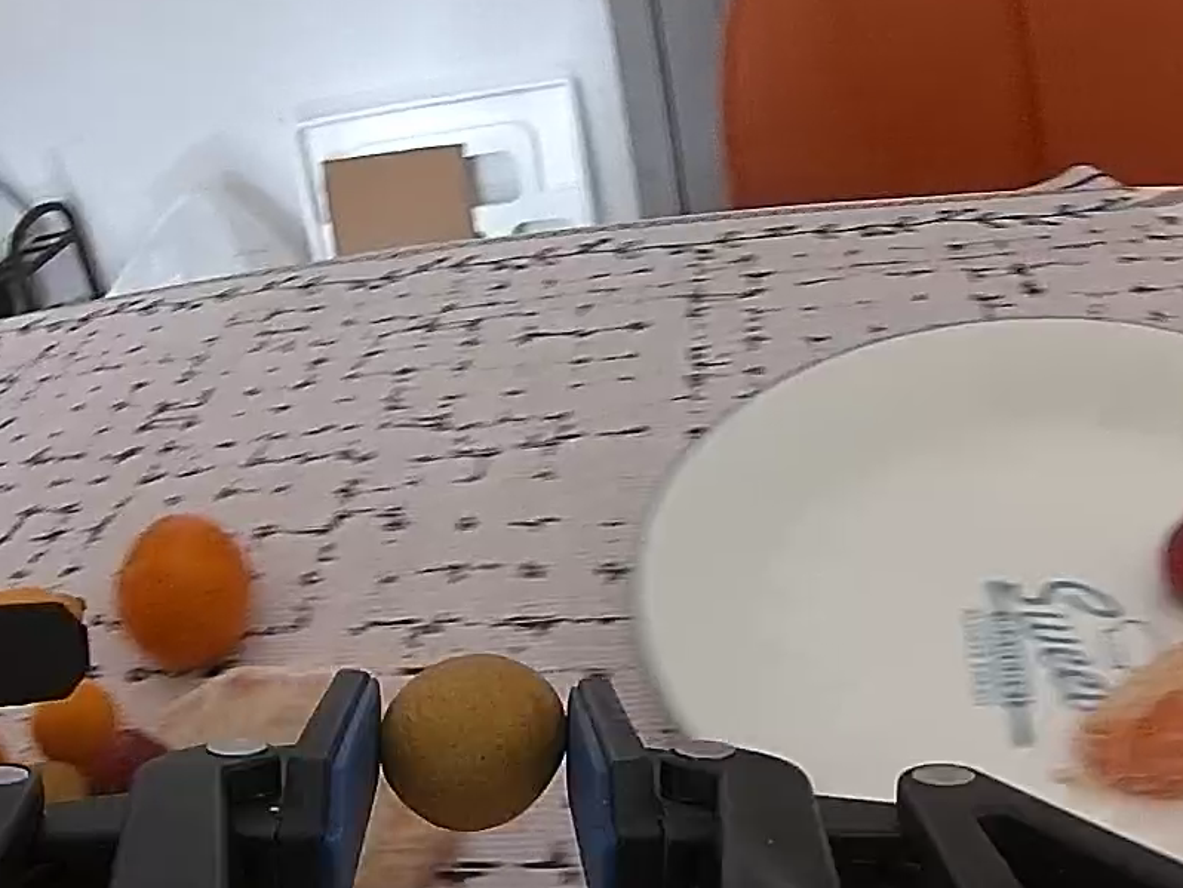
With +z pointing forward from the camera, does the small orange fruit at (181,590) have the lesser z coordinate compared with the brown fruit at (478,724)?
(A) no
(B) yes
A
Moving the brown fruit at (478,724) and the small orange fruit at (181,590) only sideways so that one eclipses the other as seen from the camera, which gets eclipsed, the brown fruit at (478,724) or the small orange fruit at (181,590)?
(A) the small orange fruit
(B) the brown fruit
A
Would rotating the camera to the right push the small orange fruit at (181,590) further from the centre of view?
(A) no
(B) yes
B
